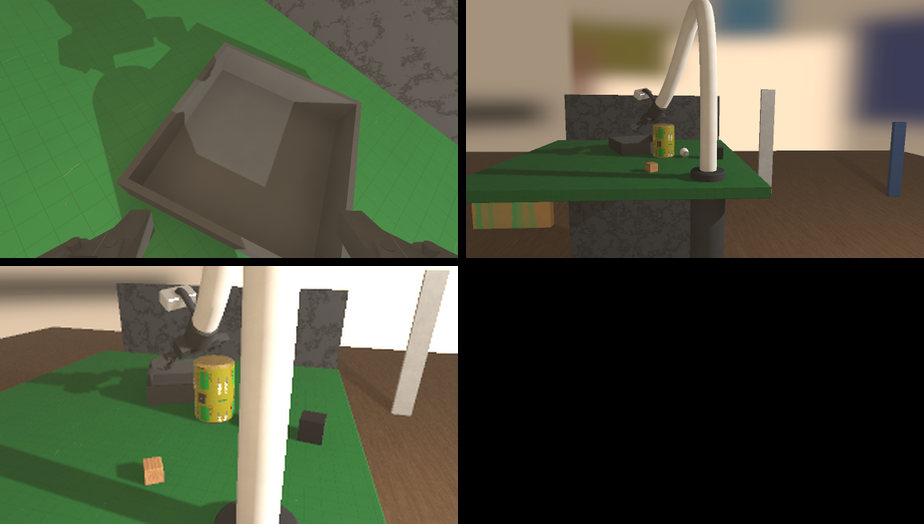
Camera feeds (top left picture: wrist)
Operator: What's the distance to the tray located at (254, 159) from the camera position?
Robot: 219 mm
Operator: What's the distance to the surface at (172, 207) from the camera position?
Robot: 146 mm
Operator: What's the distance to the surface at (105, 35) from the camera position?
Robot: 278 mm
Operator: What's the distance to the surface at (31, 138) from the camera position?
Robot: 193 mm
Operator: What's the distance to the surface at (226, 231) from the camera position?
Robot: 145 mm
Operator: What's the distance to the surface at (429, 198) from the camera position?
Robot: 235 mm
